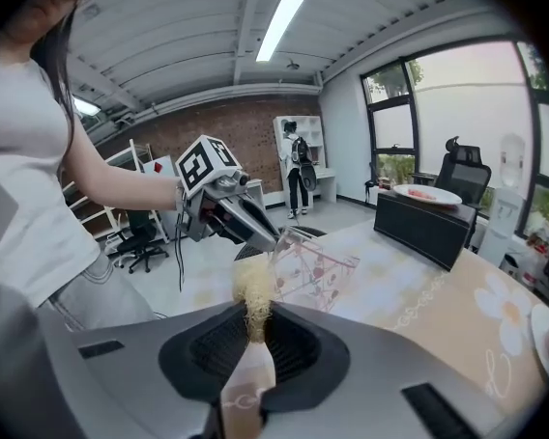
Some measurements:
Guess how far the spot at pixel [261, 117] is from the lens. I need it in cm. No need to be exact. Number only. 277
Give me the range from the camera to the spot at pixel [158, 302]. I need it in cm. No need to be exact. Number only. 106
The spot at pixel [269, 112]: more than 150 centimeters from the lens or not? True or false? True
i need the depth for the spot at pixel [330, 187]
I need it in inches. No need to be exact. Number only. 126
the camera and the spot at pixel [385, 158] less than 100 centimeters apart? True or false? False
